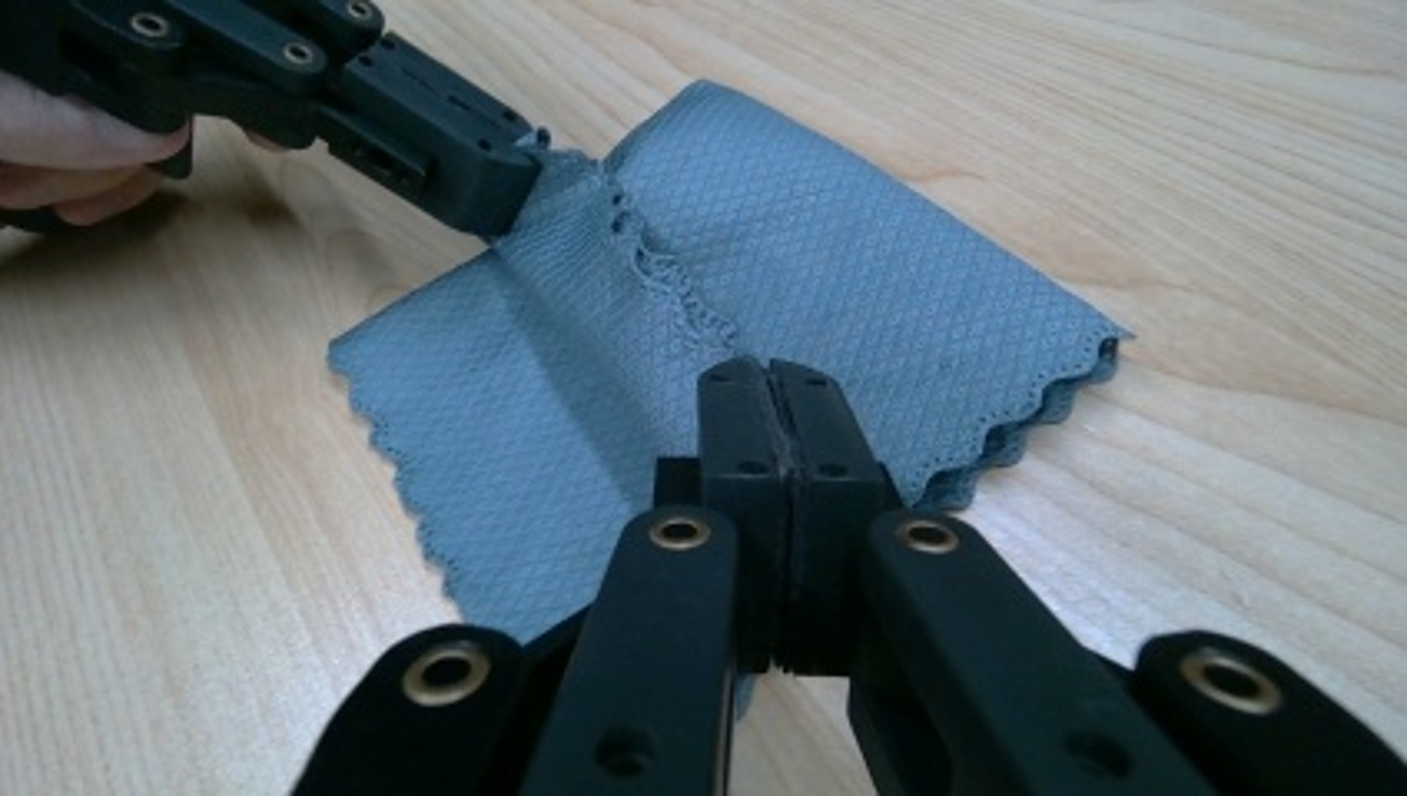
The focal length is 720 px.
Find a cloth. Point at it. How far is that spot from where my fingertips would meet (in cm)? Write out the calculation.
Where the fingertips would meet: pixel (758, 453), depth ≈ 11.2 cm
Cloth: pixel (711, 247), depth ≈ 14.8 cm
Forward = object depth - fingertip depth = 14.8 - 11.2 = 3.6 cm
Right of the fingertips ≈ -0.7 cm
Down from the fingertips ≈ -4.0 cm
Straight-line distance = √(forward² + right² + down²) = √(3.6² + (-0.7)² + (-4.0)²) = 5.4 cm
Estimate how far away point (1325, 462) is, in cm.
12.4
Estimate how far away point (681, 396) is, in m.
0.11
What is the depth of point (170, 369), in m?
0.17
